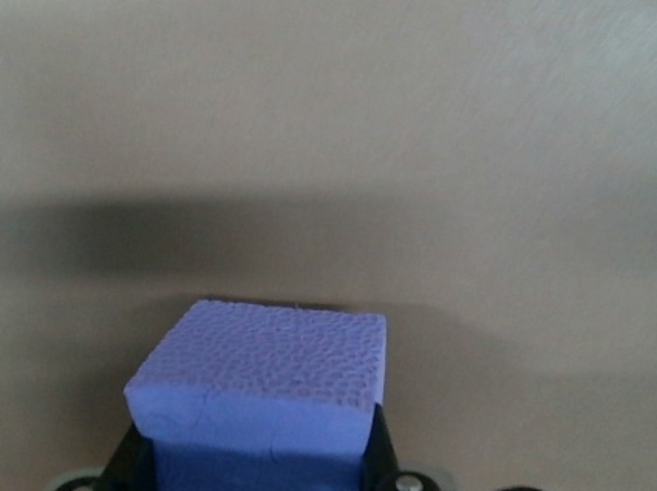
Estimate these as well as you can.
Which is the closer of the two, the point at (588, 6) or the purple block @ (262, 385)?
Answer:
purple block @ (262, 385)
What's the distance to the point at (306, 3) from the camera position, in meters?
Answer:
0.196
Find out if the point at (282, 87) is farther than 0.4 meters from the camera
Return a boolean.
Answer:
false
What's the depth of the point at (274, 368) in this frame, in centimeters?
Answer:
14.2
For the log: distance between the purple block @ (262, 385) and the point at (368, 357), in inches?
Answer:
1.2
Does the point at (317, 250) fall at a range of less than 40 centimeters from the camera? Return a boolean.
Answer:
true
